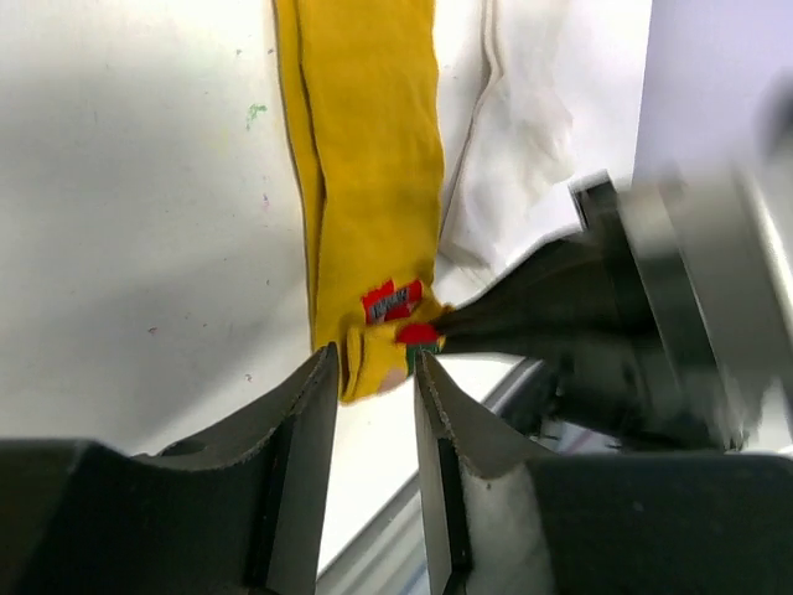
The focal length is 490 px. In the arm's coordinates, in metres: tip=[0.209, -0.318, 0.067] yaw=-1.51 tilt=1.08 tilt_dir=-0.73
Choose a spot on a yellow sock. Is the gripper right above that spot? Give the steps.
Yellow sock: pixel (367, 56)
Spot straight below the gripper: (260, 327)
Offset right in the image ≈ 0.045 m
Offset up in the image ≈ 0.101 m
Image right, in the arm's axes = (cos(yaw), sin(yaw)) = (cos(-1.51), sin(-1.51)) = (0.061, -0.998)
Image up, in the arm's axes = (-sin(yaw), cos(yaw)) = (0.998, 0.061)
Move = offset right * image right + offset up * image up = 0.045 * (0.061, -0.998) + 0.101 * (0.998, 0.061) = (0.104, -0.039) m
Goal = tip + move = (0.209, -0.318) + (0.104, -0.039) = (0.313, -0.357) m
Length of the move = sqrt(0.104^2 + (-0.039)^2) = 0.111 m
Lined up (within 0.02 m)? 0.111 >= 0.02, so no
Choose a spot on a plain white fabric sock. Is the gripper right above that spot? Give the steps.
Plain white fabric sock: pixel (516, 155)
Spot straight below the gripper: (260, 327)
Offset right in the image ≈ 0.204 m
Offset up in the image ≈ 0.075 m
Image right, in the arm's axes = (cos(yaw), sin(yaw)) = (cos(-1.51), sin(-1.51)) = (0.061, -0.998)
Image up, in the arm's axes = (-sin(yaw), cos(yaw)) = (0.998, 0.061)
Move = offset right * image right + offset up * image up = 0.204 * (0.061, -0.998) + 0.075 * (0.998, 0.061) = (0.087, -0.199) m
Goal = tip + move = (0.209, -0.318) + (0.087, -0.199) = (0.296, -0.517) m
Length of the move = sqrt(0.087^2 + (-0.199)^2) = 0.217 m
Lined up (within 0.02 m)? 0.217 >= 0.02, so no
